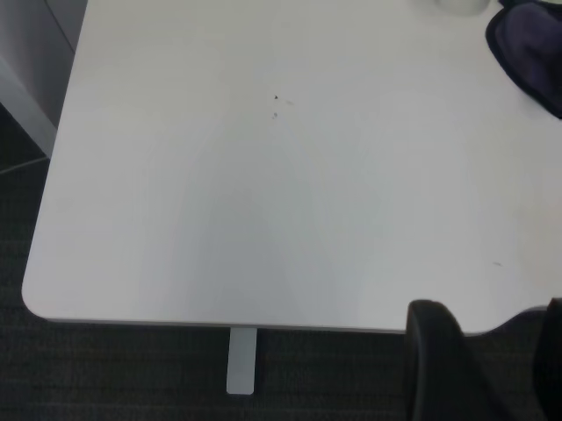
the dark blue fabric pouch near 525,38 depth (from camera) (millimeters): 582
